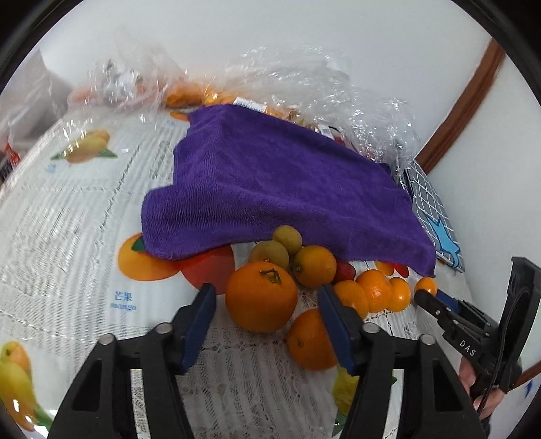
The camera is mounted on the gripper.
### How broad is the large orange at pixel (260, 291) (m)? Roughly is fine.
0.04 metres.

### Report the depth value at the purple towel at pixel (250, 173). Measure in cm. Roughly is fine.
20 centimetres.

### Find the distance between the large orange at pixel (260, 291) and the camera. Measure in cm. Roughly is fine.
10 centimetres.

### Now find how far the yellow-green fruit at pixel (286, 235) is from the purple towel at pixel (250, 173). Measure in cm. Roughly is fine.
8 centimetres.

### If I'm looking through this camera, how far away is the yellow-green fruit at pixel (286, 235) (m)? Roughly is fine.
0.16 metres.

